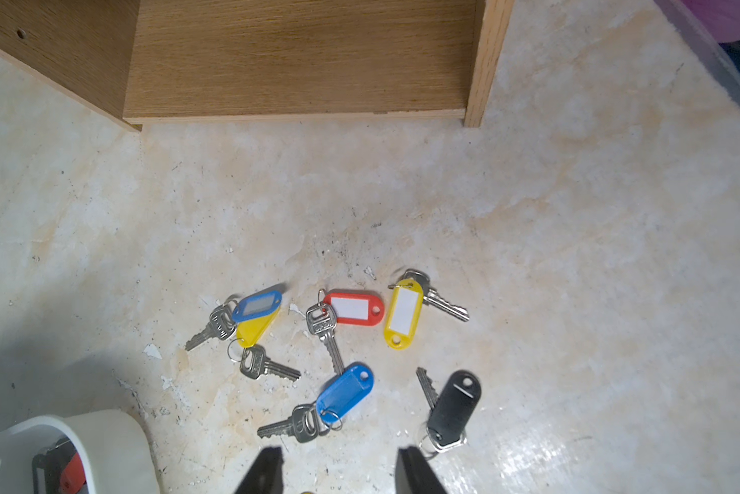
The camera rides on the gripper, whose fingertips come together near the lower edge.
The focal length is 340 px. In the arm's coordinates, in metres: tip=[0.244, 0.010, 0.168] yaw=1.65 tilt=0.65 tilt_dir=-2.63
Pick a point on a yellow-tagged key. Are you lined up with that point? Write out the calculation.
Yellow-tagged key: at (406, 297)
Spot straight below the gripper: (392, 376)
Offset right in the picture: about 0.012 m
Offset up in the picture: about 0.053 m
Picture right, in the arm's axes = (cos(yaw), sin(yaw)) = (cos(1.65), sin(1.65)) = (-0.079, 0.997)
Picture up, in the arm's axes = (-sin(yaw), cos(yaw)) = (-0.997, -0.079)
Move = offset right * picture right + offset up * picture up = 0.012 * (-0.079, 0.997) + 0.053 * (-0.997, -0.079) = (-0.054, 0.008) m
New position = tip + move = (0.244, 0.010) + (-0.054, 0.008) = (0.190, 0.018) m
Length of the move = sqrt((-0.054)^2 + 0.008^2) = 0.055 m
Lined up (within 0.02 m)? 0.055 >= 0.02, so no
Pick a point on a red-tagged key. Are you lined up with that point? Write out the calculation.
Red-tagged key: at (359, 308)
Spot straight below the gripper: (392, 376)
Offset right in the picture: about -0.023 m
Offset up in the picture: about 0.046 m
Picture right, in the arm's axes = (cos(yaw), sin(yaw)) = (cos(1.65), sin(1.65)) = (-0.079, 0.997)
Picture up, in the arm's axes = (-sin(yaw), cos(yaw)) = (-0.997, -0.079)
Move = offset right * picture right + offset up * picture up = -0.023 * (-0.079, 0.997) + 0.046 * (-0.997, -0.079) = (-0.044, -0.027) m
New position = tip + move = (0.244, 0.010) + (-0.044, -0.027) = (0.200, -0.017) m
Length of the move = sqrt((-0.044)^2 + (-0.027)^2) = 0.052 m
Lined up (within 0.02 m)? 0.052 >= 0.02, so no
